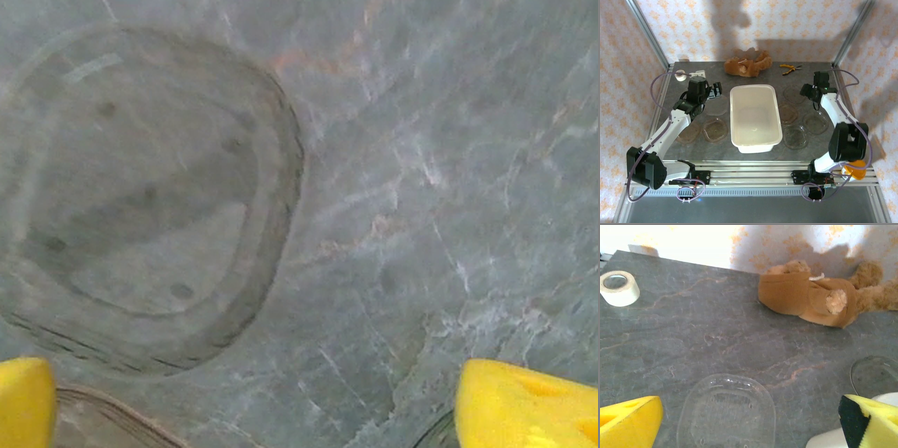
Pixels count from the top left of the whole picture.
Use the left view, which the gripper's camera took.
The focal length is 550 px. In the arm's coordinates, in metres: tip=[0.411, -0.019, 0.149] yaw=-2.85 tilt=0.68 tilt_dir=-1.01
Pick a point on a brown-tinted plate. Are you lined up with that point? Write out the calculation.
Brown-tinted plate: at (134, 192)
Spot straight below the gripper: (325, 331)
Offset right in the picture ≈ -0.083 m
Offset up in the picture ≈ 0.058 m
Picture right, in the arm's axes = (cos(yaw), sin(yaw)) = (cos(-2.85), sin(-2.85)) = (-0.958, -0.287)
Picture up, in the arm's axes = (-sin(yaw), cos(yaw)) = (0.287, -0.958)
Move = offset right × picture right + offset up × picture up = -0.083 × (-0.958, -0.287) + 0.058 × (0.287, -0.958) = (0.096, -0.032) m
Goal = tip + move = (0.411, -0.019) + (0.096, -0.032) = (0.507, -0.051) m
Distance to move = √(0.096² + (-0.032)²) = 0.101 m
Lined up (within 0.02 m)? 0.101 ≥ 0.02, so no
